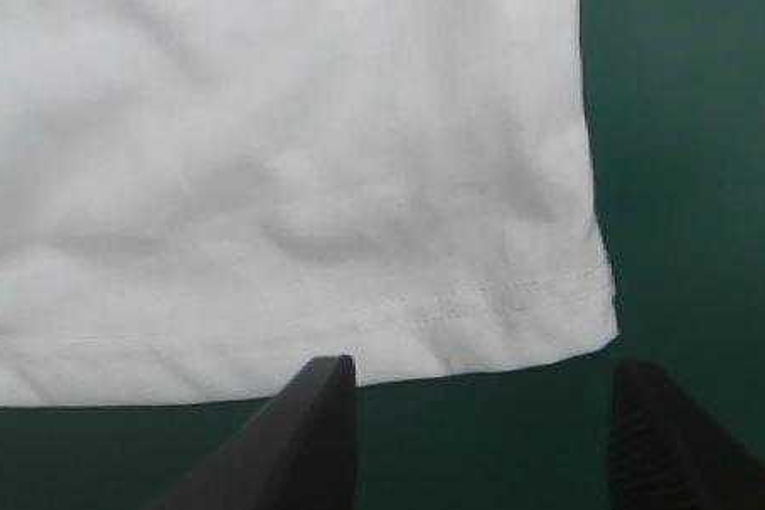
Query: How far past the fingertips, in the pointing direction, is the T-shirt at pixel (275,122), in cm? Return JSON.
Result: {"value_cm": 9.6}
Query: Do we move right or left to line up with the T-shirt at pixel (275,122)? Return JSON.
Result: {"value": "left"}
